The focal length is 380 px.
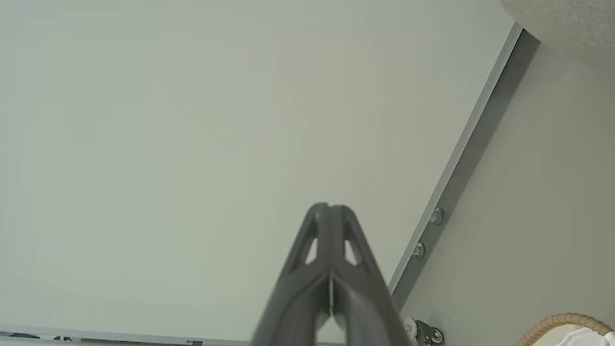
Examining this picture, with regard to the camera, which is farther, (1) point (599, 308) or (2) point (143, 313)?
(2) point (143, 313)

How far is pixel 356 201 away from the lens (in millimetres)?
737

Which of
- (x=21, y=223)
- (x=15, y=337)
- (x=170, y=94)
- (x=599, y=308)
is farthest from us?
(x=15, y=337)

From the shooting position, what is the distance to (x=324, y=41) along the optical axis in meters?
0.59

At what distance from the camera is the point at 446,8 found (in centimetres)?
58.3

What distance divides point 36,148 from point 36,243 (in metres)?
0.20

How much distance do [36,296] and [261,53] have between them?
65.1 cm

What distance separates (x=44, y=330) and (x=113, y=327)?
0.14 metres

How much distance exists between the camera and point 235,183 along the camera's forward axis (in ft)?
2.25

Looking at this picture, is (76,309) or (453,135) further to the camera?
(76,309)

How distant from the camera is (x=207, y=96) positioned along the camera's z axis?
0.61 metres

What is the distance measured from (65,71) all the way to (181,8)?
0.20m

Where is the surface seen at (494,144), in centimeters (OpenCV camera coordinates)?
(35.7, -5.5, 71.5)

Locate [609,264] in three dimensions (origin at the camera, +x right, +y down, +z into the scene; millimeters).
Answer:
(386, 116, 464)

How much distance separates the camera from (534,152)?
2.039 ft

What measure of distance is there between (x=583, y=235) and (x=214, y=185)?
0.58 metres

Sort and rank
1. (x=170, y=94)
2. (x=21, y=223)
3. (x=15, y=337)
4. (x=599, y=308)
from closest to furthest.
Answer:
(x=599, y=308)
(x=170, y=94)
(x=21, y=223)
(x=15, y=337)

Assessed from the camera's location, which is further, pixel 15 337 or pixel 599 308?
pixel 15 337

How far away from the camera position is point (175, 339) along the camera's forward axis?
2.805 ft

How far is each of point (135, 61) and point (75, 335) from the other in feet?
2.03

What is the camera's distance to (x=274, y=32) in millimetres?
574

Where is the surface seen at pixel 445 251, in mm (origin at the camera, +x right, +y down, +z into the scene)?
(298, 170, 805)

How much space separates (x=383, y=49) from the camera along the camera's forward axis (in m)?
0.60
